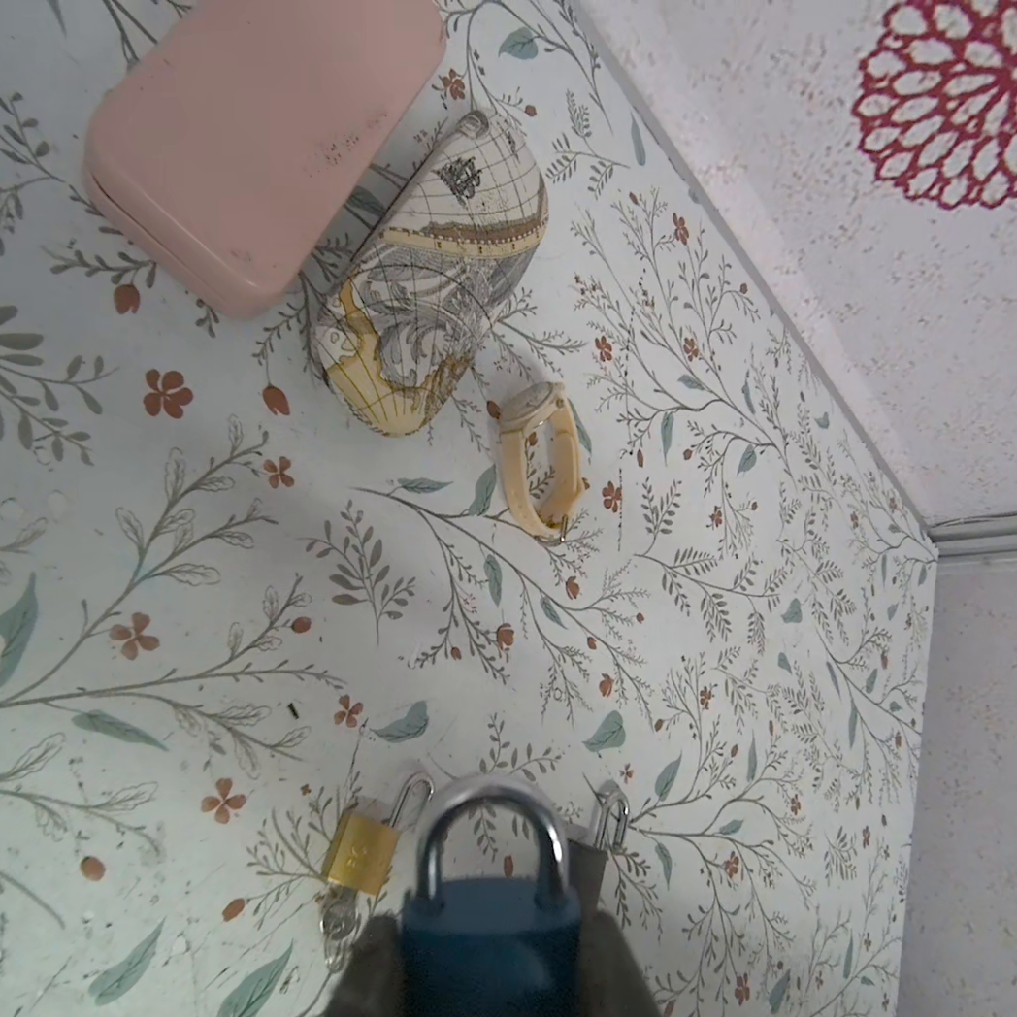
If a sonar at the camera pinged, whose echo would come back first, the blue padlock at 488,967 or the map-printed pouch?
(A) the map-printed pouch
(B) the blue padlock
(B)
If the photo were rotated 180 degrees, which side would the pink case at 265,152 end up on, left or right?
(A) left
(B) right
(B)
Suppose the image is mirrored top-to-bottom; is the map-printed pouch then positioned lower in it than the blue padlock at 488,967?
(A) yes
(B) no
(A)
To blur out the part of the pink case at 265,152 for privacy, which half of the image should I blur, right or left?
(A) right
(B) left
(B)
